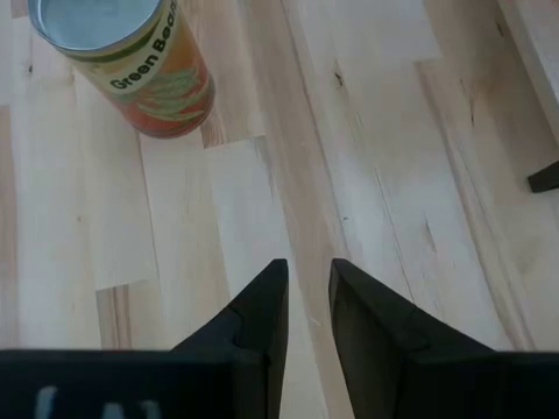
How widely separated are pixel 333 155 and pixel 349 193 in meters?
0.028

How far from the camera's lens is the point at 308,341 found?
227 mm

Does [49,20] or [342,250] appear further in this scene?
[342,250]

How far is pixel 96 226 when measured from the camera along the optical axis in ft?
0.827

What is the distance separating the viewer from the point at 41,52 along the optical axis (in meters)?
0.286

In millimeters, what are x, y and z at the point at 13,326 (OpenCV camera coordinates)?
(-173, 76, 240)

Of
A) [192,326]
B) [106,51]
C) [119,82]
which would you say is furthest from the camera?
[192,326]

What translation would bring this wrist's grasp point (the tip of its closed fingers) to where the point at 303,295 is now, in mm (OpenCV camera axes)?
(5, 33, 124)

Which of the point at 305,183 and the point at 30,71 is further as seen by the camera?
the point at 30,71

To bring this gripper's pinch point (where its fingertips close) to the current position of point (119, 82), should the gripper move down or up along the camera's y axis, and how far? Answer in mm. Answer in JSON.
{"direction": "up", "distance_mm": 85}

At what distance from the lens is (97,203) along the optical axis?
256 mm

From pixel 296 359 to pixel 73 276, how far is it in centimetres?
15.3

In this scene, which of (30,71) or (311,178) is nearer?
(311,178)

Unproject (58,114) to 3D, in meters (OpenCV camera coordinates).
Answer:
(-0.161, -0.069, 0.273)

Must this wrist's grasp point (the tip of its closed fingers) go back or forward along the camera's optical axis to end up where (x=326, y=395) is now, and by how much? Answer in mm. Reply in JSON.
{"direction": "forward", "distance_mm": 110}

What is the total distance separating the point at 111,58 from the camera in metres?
0.176

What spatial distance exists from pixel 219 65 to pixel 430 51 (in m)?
0.149

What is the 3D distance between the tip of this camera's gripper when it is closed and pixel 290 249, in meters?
0.131

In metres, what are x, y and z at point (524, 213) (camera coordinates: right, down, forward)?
(0.152, 0.003, 0.235)

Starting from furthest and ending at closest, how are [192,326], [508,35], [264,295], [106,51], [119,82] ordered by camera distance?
1. [508,35]
2. [192,326]
3. [119,82]
4. [106,51]
5. [264,295]

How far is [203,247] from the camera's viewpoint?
24.4 cm

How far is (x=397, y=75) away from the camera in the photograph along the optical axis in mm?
262

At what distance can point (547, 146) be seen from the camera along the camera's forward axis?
244mm

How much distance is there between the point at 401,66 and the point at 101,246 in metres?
0.237

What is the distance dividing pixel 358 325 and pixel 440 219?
7.16 inches

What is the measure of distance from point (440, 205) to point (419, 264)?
4.0 cm

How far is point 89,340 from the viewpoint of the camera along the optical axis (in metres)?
0.235
